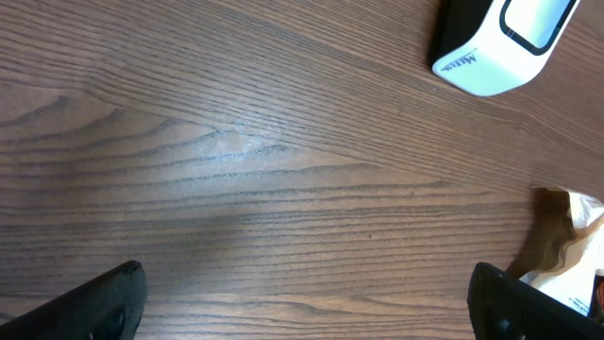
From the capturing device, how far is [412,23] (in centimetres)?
29.8

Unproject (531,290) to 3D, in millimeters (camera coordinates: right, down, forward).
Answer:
(53, 28, 70)

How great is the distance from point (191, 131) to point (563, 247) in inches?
17.25

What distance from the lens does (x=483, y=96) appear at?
0.329m

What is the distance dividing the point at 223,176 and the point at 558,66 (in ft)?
1.479

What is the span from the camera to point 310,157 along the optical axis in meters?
0.256

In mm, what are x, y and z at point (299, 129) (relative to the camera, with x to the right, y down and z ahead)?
(-3, -33, 252)

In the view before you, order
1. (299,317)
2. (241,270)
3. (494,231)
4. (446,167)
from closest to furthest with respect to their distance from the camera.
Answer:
1. (241,270)
2. (299,317)
3. (446,167)
4. (494,231)

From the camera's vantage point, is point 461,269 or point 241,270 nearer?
point 241,270

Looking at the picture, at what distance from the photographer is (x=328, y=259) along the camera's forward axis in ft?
0.870

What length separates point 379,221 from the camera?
0.937 ft

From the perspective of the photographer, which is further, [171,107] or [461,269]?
[461,269]

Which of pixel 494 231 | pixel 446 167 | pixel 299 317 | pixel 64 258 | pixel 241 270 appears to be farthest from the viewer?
pixel 494 231

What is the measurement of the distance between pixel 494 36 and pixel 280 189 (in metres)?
0.219

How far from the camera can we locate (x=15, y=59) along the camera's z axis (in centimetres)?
17.9

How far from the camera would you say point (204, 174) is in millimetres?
223

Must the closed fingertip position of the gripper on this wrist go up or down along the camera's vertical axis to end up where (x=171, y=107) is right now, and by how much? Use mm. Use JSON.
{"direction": "up", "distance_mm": 78}

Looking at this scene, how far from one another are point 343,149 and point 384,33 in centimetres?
11.8

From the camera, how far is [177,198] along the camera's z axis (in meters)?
0.216

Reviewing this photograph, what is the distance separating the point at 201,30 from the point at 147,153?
0.315 ft

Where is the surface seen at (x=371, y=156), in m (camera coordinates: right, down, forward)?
(0.062, -0.013, 0.281)

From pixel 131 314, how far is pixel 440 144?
1.002ft

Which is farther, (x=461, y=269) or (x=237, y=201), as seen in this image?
(x=461, y=269)

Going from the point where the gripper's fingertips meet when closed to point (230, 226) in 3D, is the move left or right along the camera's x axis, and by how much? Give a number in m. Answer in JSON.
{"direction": "left", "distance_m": 0.054}

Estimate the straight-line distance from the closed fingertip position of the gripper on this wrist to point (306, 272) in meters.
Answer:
0.169

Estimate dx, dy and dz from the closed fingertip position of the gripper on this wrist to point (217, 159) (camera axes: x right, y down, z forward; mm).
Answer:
(-62, -42, 131)

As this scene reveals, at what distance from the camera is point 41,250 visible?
185 millimetres
